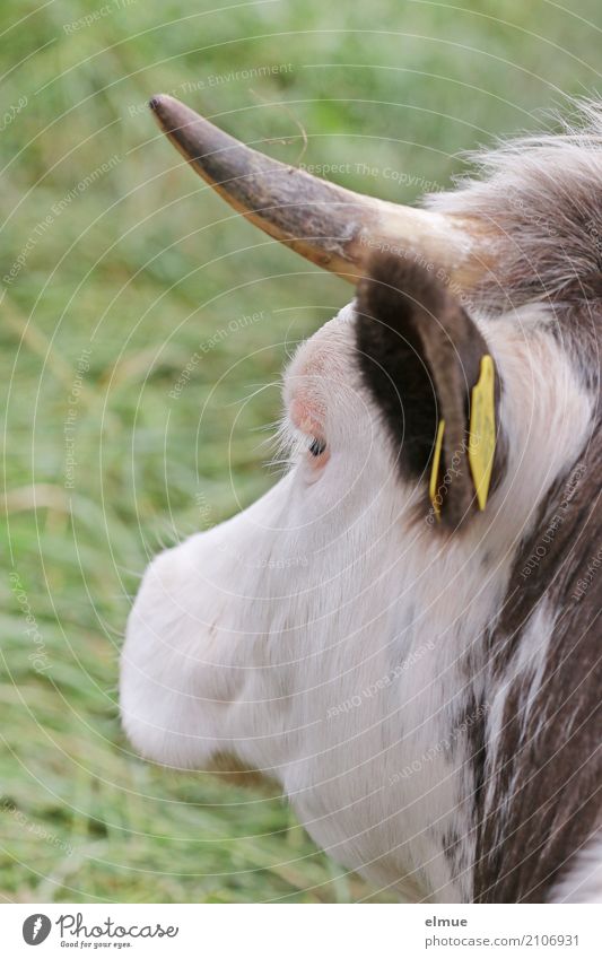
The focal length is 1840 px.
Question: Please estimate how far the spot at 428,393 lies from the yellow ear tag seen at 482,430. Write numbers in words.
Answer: Three centimetres

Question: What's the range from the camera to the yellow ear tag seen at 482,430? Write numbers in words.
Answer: Eighty-three centimetres

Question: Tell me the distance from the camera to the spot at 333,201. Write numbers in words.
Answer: Eighty-six centimetres

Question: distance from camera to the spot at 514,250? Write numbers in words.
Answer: Eighty-nine centimetres

